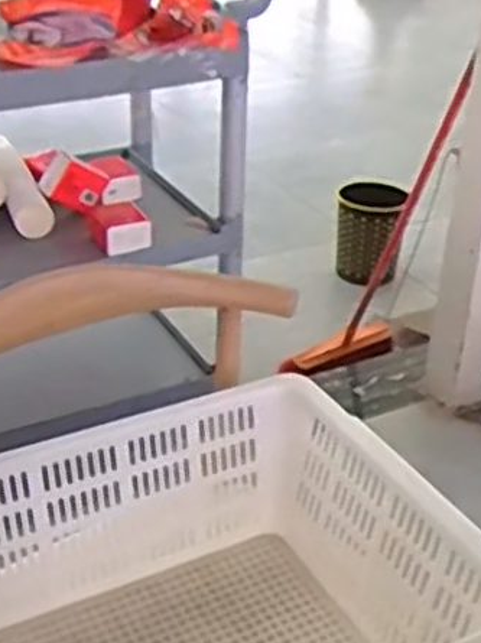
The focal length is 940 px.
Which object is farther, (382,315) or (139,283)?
(382,315)

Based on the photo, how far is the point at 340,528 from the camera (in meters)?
0.99

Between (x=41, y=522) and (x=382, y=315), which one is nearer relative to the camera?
(x=41, y=522)

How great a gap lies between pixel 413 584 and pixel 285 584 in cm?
18.4

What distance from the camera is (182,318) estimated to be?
279.7 cm

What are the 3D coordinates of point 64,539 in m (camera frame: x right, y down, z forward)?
(-0.185, 0.229, 0.978)

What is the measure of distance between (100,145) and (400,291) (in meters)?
0.95

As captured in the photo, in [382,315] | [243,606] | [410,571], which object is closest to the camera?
[410,571]

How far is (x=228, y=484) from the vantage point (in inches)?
41.26

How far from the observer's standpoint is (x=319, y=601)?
1004 millimetres

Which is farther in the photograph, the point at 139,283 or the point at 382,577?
the point at 139,283

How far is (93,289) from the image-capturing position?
103.6 cm

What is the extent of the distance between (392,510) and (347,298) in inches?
80.08

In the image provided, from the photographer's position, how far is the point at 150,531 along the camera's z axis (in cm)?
103.8

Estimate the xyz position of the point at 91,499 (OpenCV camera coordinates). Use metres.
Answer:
(-0.155, 0.185, 0.975)

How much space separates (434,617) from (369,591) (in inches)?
3.81

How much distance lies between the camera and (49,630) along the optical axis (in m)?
0.95

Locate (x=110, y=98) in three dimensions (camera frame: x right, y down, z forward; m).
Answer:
(-0.243, -0.413, 1.770)

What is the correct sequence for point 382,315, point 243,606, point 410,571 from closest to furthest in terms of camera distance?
point 410,571
point 243,606
point 382,315

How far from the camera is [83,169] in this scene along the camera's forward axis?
2.02 m

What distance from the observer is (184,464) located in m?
1.01

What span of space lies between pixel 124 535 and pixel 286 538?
0.609ft

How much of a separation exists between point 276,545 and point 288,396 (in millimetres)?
188
